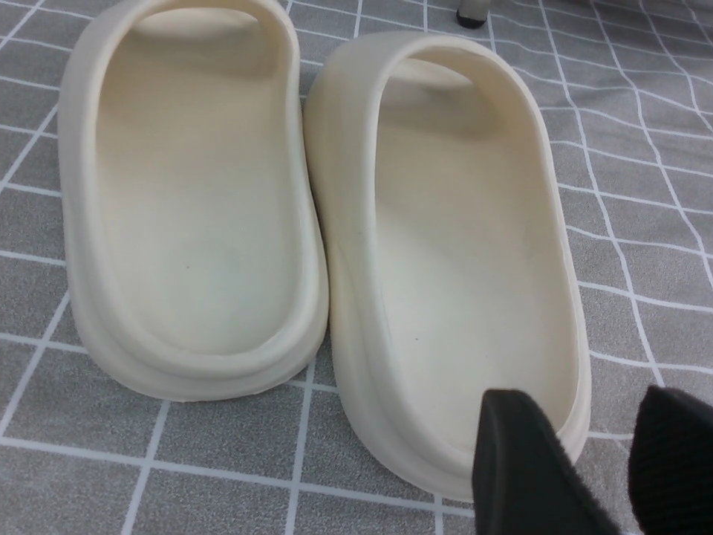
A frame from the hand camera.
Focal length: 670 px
(1) how much deeper in the frame is pixel (700, 336) than pixel (613, 474)
Measure in cm. A rough figure will do. Reply in plain English.
Solution: From the viewpoint, pixel (700, 336) is farther than pixel (613, 474) by approximately 7 centimeters.
(2) Compute the depth of pixel (656, 404) in camera coordinates. Measure in cm. A rough figure will do. Reply in plain English.
Solution: Pixel (656, 404) sits 11 centimeters from the camera.
(3) I'd like the distance from the camera to pixel (144, 83). Measure in cm. A rough figure will do. Reply in plain English.
Solution: The camera sees pixel (144, 83) at a depth of 33 centimeters.
(4) I want to know how far pixel (564, 33) is from the camera. Measure in cm. A rough figure will do. Reply in plain English.
Solution: From the viewpoint of this photo, pixel (564, 33) is 59 centimeters away.
(5) What is the distance between the camera and pixel (327, 44)? Measure in cm. A rough figure will do. Reply in plain English.
Solution: As far as I can tell, pixel (327, 44) is 49 centimeters from the camera.
(6) Guess how far pixel (497, 404) is from the lens. Measure in cm. A rough figure will do. Reply in plain English.
Solution: The camera is separated from pixel (497, 404) by 11 centimeters.
